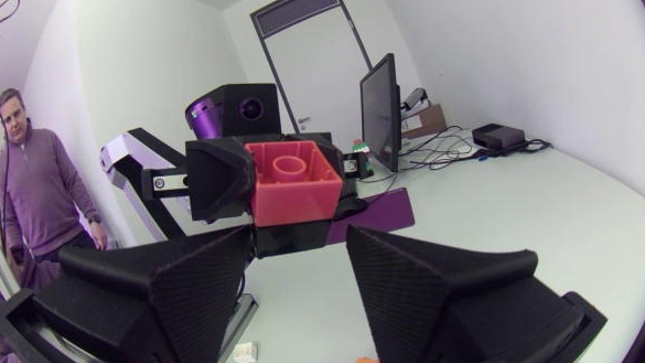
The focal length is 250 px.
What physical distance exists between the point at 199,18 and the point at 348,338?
2.841 metres

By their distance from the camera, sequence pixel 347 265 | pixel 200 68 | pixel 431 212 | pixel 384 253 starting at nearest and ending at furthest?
pixel 384 253 → pixel 347 265 → pixel 431 212 → pixel 200 68

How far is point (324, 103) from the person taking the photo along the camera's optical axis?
8.637 feet

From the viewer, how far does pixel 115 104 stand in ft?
3.328

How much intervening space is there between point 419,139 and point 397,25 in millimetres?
1671

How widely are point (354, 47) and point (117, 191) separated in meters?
2.474

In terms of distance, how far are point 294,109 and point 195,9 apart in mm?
1624

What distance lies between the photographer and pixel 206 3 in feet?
6.993

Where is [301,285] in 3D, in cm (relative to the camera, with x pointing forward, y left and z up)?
(50.1, 4.1, -22.1)

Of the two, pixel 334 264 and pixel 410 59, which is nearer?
pixel 334 264

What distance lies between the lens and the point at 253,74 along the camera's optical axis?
8.796 ft

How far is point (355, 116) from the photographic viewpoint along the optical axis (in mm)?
2609

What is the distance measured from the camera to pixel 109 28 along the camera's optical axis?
3.078 feet

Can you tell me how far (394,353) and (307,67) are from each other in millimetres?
2803

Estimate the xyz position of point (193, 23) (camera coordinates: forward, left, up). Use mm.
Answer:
(1871, 1252, 1549)

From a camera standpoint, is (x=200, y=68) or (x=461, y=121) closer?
(x=461, y=121)

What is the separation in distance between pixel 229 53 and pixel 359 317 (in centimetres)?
288.3

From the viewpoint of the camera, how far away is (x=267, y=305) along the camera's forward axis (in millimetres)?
464

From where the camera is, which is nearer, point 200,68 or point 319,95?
point 200,68

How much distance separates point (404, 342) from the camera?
0.072 meters

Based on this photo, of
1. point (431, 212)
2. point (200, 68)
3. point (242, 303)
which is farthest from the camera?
point (200, 68)

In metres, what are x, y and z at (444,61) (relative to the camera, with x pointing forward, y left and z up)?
(1.377, -0.827, 0.771)

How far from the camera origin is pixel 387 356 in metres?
0.084
